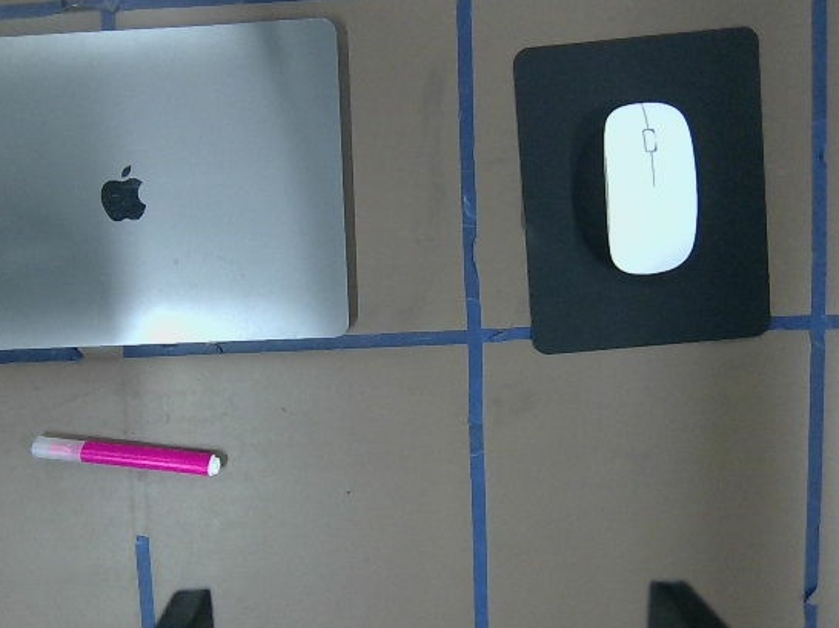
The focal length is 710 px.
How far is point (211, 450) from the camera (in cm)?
50.5
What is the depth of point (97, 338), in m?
0.495
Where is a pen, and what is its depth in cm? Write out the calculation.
Position in the image: (68, 450)
Opposite edges: (33, 445), (221, 465)
Span in pixels = √((221 - 33)² + (465 - 445)²) = 189 px
Real span ≈ 13.4 cm
Depth = focal length · real span / span in pixels = 710 · 13.4 / 189 = 50.3 cm
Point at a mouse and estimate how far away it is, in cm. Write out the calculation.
Position in the image: (649, 148)
Opposite edges: (647, 103), (654, 274)
Span in pixels = √((654 - 647)² + (274 - 103)²) = 171 px
Real span ≈ 11.1 cm
Depth = focal length · real span / span in pixels = 710 · 11.1 / 171 = 46.1 cm
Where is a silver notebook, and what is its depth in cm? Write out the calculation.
Position in the image: (132, 186)
Opposite edges: (114, 31), (131, 343)
Span in pixels = √((131 - 114)² + (343 - 31)²) = 312 px
Real span ≈ 21.0 cm
Depth = focal length · real span / span in pixels = 710 · 21.0 / 312 = 47.8 cm
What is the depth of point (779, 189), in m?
0.480
